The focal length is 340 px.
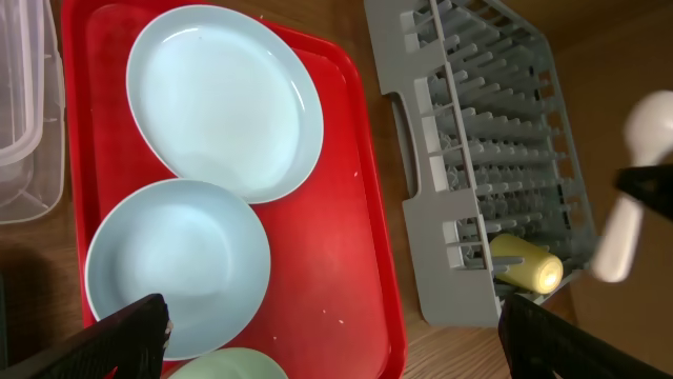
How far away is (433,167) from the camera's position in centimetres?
43.1

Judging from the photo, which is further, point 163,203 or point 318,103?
point 318,103

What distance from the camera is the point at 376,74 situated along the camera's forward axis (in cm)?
48.3

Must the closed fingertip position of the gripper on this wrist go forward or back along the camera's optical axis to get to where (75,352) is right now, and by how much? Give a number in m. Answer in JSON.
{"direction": "back", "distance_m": 0.033}

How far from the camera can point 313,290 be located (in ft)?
1.12

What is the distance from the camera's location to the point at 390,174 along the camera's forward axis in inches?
18.13

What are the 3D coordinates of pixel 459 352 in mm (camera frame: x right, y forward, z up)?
(174, 484, -231)

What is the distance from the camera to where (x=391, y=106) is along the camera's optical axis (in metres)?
0.49

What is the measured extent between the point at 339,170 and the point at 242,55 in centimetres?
15.8

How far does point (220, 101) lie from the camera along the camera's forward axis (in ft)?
1.03

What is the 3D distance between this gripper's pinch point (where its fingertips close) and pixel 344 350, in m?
0.29

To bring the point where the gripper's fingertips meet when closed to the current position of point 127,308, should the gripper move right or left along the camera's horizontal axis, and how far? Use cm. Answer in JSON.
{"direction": "left", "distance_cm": 4.9}

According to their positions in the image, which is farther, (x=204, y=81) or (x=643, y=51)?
(x=643, y=51)

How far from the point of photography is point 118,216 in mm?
214

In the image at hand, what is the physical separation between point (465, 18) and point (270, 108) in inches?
15.67

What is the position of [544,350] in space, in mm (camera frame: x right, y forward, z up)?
(47, 76, -36)

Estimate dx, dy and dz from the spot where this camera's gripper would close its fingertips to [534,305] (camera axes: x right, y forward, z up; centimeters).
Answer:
(4.9, -1.3, 0.6)

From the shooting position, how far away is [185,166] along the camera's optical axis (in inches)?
11.09

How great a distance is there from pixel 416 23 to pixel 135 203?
399 mm

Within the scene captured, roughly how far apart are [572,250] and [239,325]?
74.8cm

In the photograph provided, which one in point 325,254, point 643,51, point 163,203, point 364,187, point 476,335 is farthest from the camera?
point 643,51

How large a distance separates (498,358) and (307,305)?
15.68 inches

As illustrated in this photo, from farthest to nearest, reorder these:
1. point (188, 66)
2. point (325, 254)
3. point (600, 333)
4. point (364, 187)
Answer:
point (600, 333) > point (364, 187) > point (325, 254) > point (188, 66)

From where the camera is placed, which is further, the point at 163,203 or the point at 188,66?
the point at 188,66

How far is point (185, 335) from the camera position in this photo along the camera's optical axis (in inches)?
9.53

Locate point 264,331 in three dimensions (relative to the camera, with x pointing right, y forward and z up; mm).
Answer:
(-64, 302, -125)

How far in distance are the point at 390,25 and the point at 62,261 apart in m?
0.45
